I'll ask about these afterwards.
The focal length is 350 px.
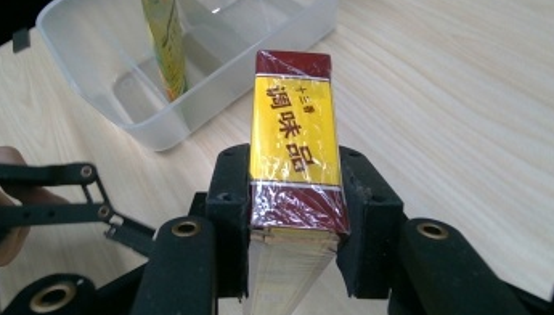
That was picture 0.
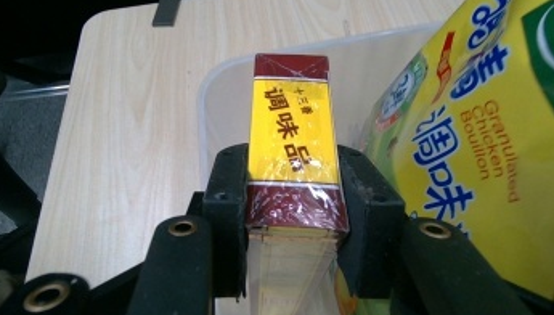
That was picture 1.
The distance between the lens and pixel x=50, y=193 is 0.247 m.
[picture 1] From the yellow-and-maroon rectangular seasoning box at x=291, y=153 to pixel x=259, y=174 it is 0.010 m.
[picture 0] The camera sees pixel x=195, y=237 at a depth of 0.067 m.
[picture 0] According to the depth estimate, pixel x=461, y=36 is 0.305 m from the camera.
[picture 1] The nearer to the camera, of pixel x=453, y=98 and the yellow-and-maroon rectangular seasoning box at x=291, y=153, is the yellow-and-maroon rectangular seasoning box at x=291, y=153.
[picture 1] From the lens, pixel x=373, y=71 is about 0.205 m away.
